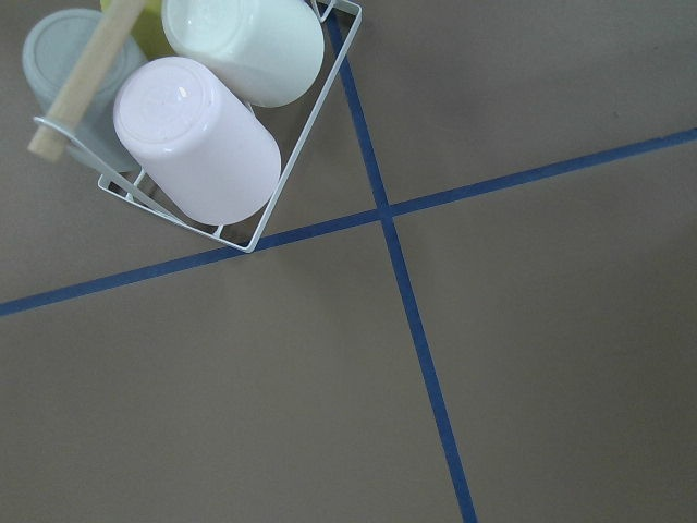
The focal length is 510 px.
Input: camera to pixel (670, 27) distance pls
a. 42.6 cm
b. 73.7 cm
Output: a
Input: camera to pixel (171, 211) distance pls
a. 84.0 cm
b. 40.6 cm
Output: b
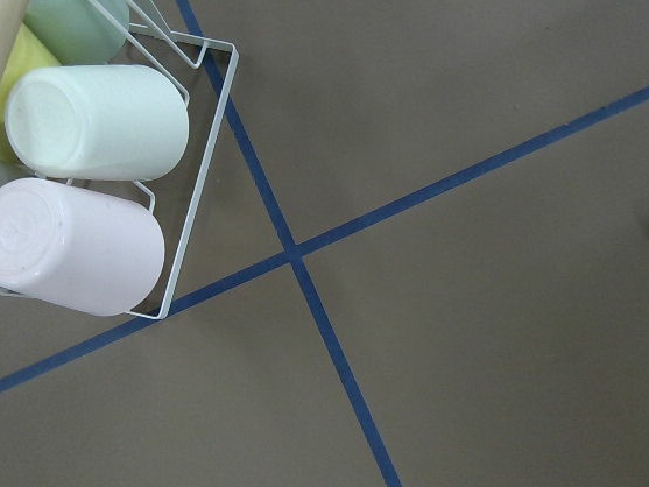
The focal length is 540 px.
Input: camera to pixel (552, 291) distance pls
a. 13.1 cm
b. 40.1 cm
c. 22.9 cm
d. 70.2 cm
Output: b
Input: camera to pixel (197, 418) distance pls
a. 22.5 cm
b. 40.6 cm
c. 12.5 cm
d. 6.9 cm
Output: b
